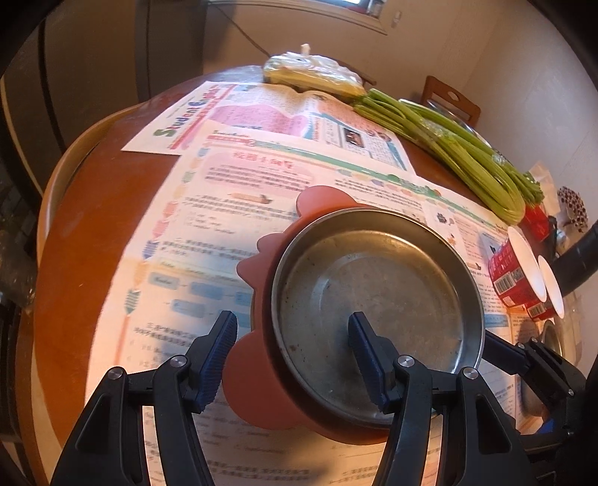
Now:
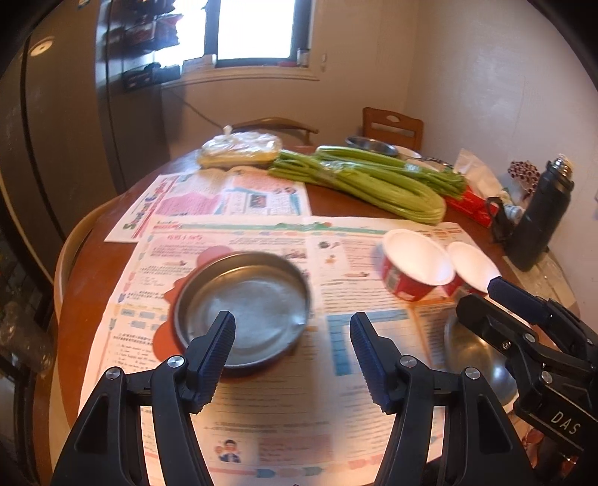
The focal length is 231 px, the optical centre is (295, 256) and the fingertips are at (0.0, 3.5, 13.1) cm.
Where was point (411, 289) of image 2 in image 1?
[518, 296]
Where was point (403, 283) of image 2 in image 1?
[516, 288]
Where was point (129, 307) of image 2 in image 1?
[166, 270]
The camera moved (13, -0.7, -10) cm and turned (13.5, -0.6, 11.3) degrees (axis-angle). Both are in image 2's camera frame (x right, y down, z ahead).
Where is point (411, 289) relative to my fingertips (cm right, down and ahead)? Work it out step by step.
Match in image 1: (518, 296)
Lens distortion: too large to triangulate
Estimated depth ~ 25.5 cm
Right of the camera ~ 14.2 cm
Down from the camera ~ 4.1 cm
From the fingertips = (right, down, depth) - fingertips = (14.2, 4.1, 25.5) - (0.0, 3.5, 13.1) = (14.2, 0.6, 12.4) cm
Between the fingers? no
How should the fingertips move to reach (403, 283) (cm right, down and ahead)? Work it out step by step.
Match in image 1: (516, 288)
Lens distortion: too large to triangulate
Estimated depth ~ 25.7 cm
Right of the camera ~ 13.1 cm
Down from the camera ~ 3.3 cm
From the fingertips = (right, down, depth) - fingertips = (13.1, 3.3, 25.7) - (0.0, 3.5, 13.1) = (13.1, -0.2, 12.6) cm
Between the fingers? no
